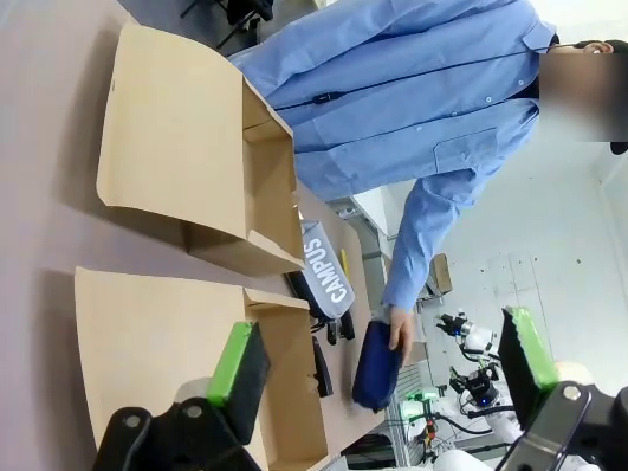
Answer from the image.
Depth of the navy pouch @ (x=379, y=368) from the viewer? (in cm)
94.2 centimeters

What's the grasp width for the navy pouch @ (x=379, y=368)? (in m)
0.099 meters

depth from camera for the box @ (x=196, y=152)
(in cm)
43.3 centimeters

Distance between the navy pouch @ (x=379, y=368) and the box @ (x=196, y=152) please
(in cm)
69.7 centimeters

